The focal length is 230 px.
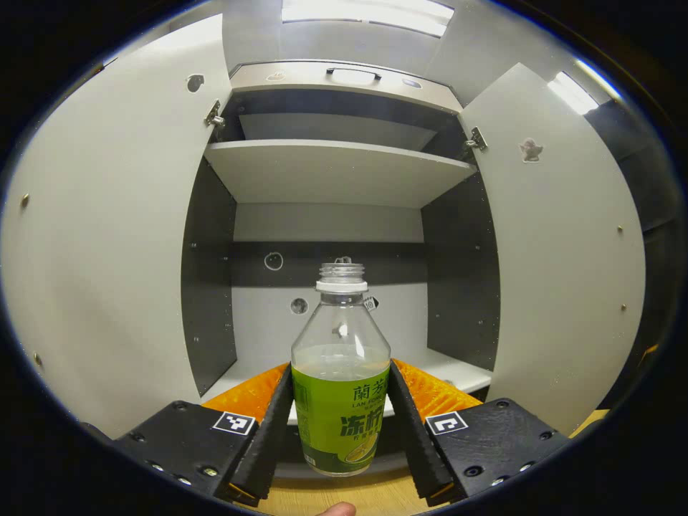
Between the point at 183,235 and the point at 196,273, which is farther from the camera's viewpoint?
the point at 196,273

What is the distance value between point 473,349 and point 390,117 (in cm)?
55.3

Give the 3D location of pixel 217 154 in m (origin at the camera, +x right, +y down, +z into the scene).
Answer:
(-0.195, -0.184, 0.283)

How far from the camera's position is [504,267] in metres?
0.293

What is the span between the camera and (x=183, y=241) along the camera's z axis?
23.2cm

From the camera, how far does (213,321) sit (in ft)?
1.108

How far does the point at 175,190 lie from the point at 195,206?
8.4cm

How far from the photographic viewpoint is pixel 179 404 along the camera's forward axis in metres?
0.061

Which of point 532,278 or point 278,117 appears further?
point 278,117

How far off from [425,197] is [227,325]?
0.539 metres

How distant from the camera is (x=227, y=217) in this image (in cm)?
42.0

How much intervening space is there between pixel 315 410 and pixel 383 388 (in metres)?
0.040

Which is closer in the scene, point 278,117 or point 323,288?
point 323,288

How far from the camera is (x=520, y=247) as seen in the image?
260mm

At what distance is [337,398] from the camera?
3.68 inches

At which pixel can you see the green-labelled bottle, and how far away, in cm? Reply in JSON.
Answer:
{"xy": [341, 401], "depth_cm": 9.3}

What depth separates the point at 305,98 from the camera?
1.075 feet

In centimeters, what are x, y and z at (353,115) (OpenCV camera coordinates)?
(2.1, -33.1, 38.5)
